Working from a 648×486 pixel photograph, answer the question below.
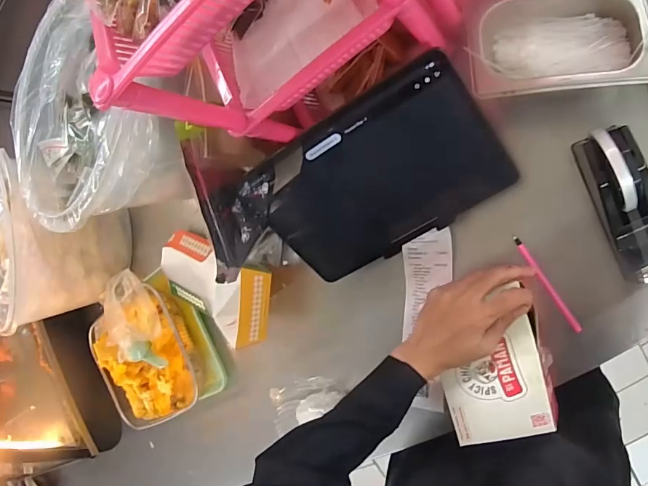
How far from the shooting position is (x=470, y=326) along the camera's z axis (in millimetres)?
395

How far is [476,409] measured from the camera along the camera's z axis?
0.435 m

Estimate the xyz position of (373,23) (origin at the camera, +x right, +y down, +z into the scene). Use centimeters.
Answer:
(3.3, -16.9, 31.6)

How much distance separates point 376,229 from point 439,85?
0.597ft

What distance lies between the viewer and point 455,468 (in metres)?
0.453

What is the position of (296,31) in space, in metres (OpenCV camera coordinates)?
(-0.033, -0.199, 0.396)

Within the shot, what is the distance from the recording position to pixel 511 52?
0.383m

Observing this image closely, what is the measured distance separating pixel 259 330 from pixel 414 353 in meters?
0.214

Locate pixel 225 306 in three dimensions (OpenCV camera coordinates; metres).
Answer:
(-0.143, 0.090, 0.630)

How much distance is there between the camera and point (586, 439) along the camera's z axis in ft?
1.429

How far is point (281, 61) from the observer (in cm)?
40.6

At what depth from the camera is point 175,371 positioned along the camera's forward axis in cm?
67.8

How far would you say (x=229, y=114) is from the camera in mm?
356

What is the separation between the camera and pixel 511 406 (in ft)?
1.369
